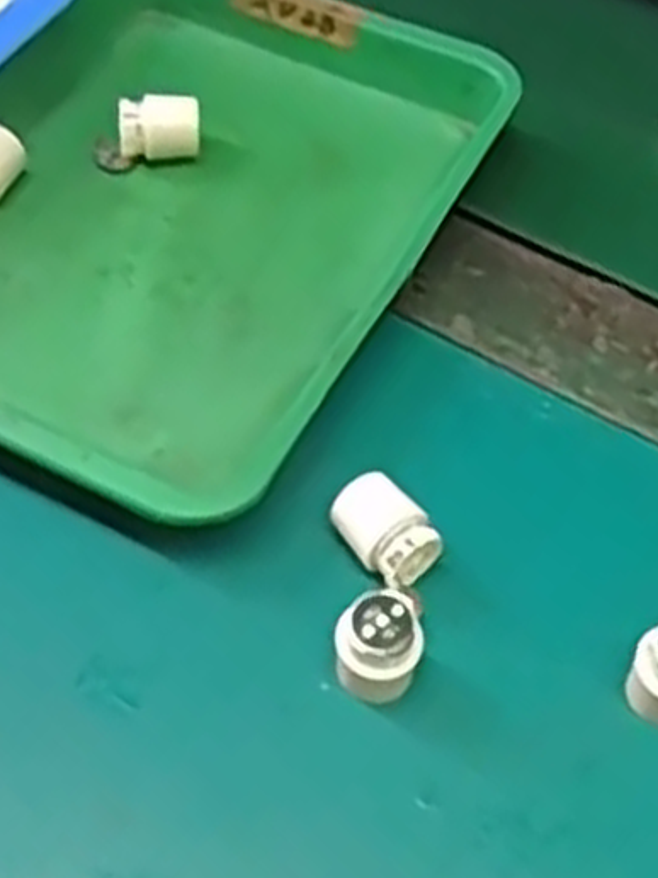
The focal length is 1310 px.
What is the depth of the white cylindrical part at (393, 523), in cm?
35.4
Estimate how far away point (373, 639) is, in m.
0.321
